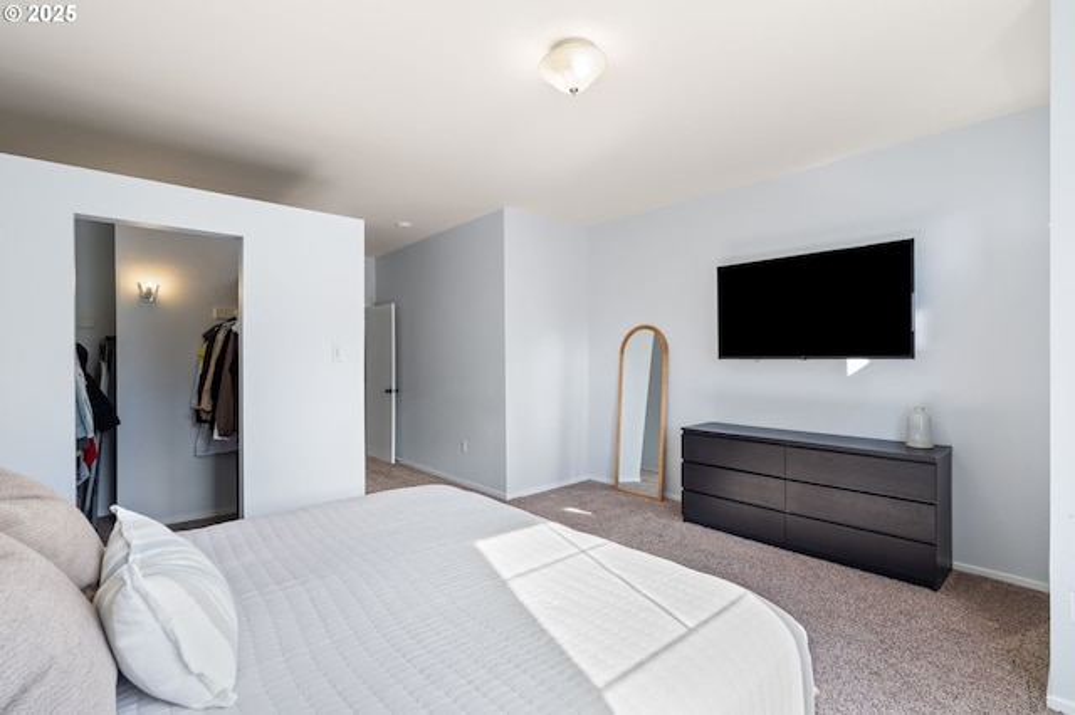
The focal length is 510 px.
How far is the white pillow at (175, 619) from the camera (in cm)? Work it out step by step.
Endpoints: (163, 524), (163, 701)
Physical size ~ 32.4 cm
Size in pixels = 701 - 524 = 177 px
Distance from the camera = focal length * physical size / size in pixels = 510 * 32.4 / 177 = 93.4 cm
